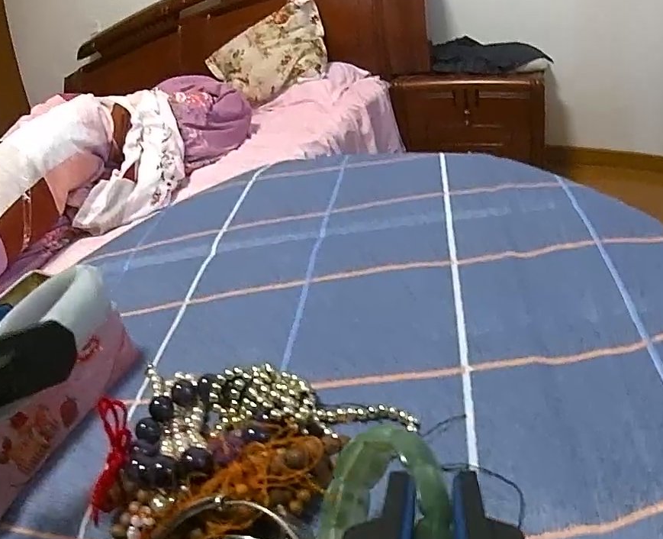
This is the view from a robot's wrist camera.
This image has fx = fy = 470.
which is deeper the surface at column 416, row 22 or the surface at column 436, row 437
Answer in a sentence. The surface at column 416, row 22 is further away.
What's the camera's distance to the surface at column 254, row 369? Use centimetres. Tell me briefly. 21.9 centimeters or so.
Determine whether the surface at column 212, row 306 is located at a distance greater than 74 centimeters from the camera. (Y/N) N
